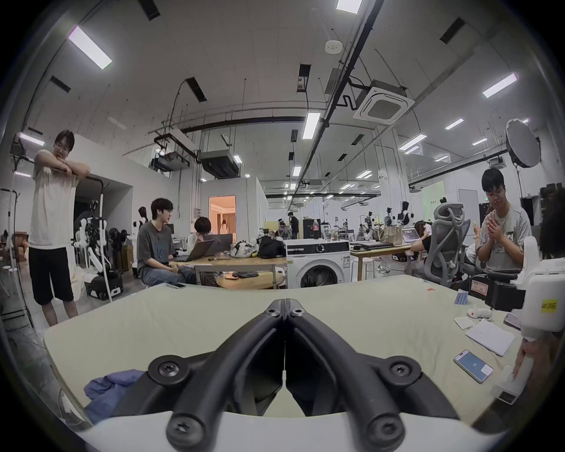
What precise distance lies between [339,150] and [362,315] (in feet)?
29.469

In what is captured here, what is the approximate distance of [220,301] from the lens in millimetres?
900

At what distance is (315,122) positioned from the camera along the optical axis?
3.388 metres

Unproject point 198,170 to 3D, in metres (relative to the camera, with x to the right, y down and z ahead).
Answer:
(-3.364, -2.233, 5.898)

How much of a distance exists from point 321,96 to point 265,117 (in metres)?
2.361

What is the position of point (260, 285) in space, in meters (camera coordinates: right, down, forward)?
(-0.220, 0.580, 1.585)

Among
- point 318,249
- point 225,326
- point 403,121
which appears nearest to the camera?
point 225,326

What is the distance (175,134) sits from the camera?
125.45 inches

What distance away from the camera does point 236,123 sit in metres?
3.550

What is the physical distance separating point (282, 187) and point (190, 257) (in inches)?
320.04

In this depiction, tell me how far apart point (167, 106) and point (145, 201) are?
3.315 metres

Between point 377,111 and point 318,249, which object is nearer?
point 318,249

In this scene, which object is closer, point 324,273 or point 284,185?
point 324,273

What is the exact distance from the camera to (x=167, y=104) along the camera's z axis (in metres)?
3.732

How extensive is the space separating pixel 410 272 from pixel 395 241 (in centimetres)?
42.2

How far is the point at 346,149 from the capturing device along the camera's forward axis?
784.9 centimetres

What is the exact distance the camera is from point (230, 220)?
21.162 feet

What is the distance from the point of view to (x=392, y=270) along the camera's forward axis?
2.965m

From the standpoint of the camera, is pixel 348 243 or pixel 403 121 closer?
pixel 348 243

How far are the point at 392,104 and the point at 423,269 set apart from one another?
3033 millimetres

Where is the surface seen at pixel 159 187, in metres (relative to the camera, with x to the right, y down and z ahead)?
(-4.184, -1.328, 4.612)

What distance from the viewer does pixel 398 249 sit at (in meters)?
1.418

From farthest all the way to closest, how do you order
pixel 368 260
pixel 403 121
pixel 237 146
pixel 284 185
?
1. pixel 284 185
2. pixel 237 146
3. pixel 403 121
4. pixel 368 260
